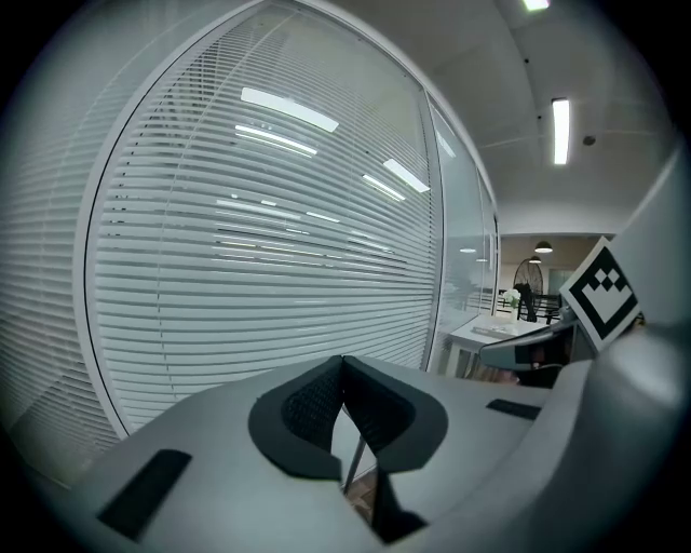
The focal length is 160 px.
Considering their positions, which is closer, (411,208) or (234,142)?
(234,142)

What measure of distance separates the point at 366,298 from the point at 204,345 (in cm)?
35.0

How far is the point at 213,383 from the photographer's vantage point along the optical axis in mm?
206

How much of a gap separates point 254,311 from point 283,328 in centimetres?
6.3

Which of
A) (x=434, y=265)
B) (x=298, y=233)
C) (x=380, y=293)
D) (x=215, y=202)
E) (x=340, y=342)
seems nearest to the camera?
(x=215, y=202)

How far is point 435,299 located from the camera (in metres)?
0.642

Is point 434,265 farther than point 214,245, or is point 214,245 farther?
point 434,265

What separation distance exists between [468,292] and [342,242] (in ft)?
3.216

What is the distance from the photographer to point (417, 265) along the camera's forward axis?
545mm

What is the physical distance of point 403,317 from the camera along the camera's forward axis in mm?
506

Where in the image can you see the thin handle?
[353, 464]

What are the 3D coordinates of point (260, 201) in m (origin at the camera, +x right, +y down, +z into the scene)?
(-0.147, -0.132, 0.253)

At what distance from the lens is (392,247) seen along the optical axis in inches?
18.12

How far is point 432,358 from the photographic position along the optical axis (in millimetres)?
667

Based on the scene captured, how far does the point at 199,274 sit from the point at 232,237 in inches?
3.16

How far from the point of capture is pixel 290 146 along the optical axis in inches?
10.76

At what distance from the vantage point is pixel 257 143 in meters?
0.235

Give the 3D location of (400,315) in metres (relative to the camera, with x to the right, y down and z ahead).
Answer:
(0.176, 0.125, 0.495)
